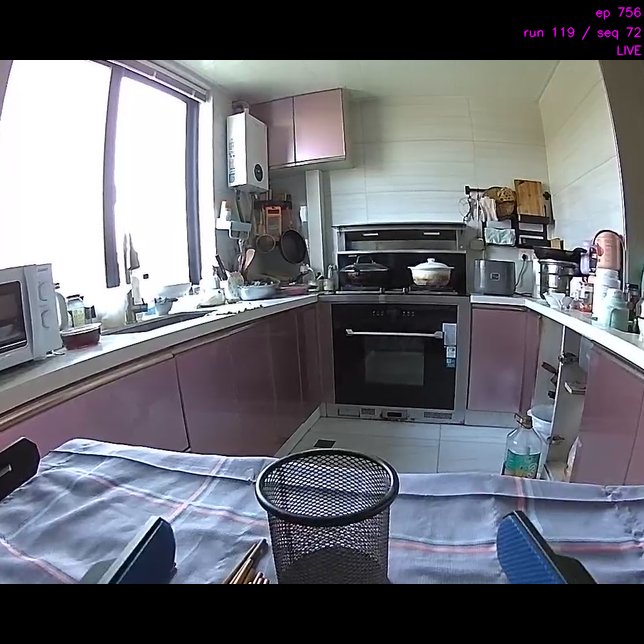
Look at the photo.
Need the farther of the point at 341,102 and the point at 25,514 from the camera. the point at 341,102
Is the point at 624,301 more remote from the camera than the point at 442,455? no
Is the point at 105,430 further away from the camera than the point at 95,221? no
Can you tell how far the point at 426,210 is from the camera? 8.9 feet
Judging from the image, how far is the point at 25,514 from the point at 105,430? 1.8 feet
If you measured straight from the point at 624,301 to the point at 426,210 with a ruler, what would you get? 5.7 feet
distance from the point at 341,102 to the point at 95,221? 6.0 feet
